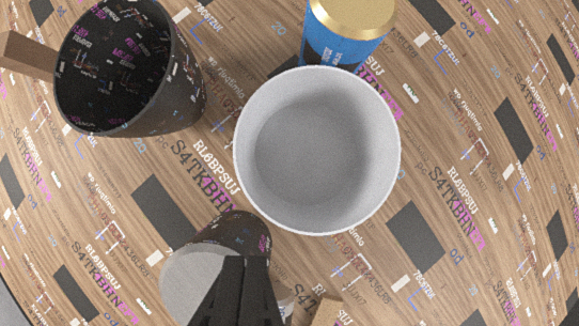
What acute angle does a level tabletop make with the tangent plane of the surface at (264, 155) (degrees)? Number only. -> 0
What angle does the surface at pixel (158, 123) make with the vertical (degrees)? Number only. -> 4
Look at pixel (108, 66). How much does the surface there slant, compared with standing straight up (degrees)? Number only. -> 6
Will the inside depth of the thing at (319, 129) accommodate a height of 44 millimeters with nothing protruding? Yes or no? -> Yes.
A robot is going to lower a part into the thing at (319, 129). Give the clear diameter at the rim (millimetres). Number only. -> 101
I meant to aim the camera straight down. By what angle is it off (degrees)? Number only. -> 1
